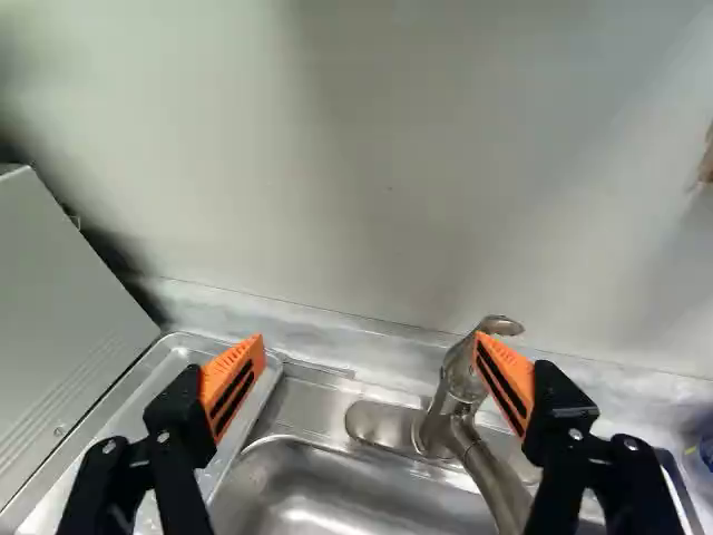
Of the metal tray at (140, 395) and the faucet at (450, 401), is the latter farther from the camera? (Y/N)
N
